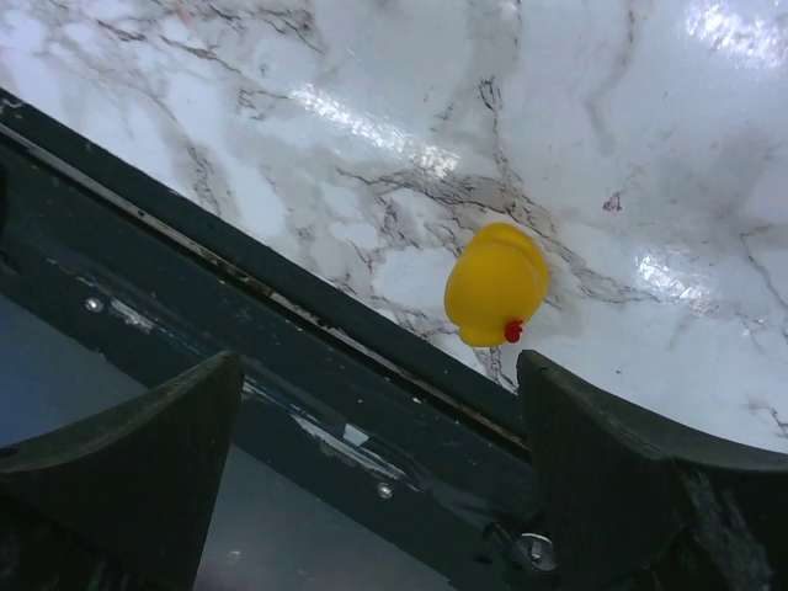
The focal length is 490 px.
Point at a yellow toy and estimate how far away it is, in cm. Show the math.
Position in the image: (499, 280)
Opposite edges: (456, 264), (535, 312)
Size in the image = sqrt((535 - 456)^2 + (312 - 264)^2) = 92 px
Actual size: about 3.6 cm
Depth = focal length * actual size / size in the image = 490 * 3.6 / 92 = 19.2 cm
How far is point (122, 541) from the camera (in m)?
0.084
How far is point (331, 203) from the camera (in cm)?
24.8
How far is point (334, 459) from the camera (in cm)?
32.1
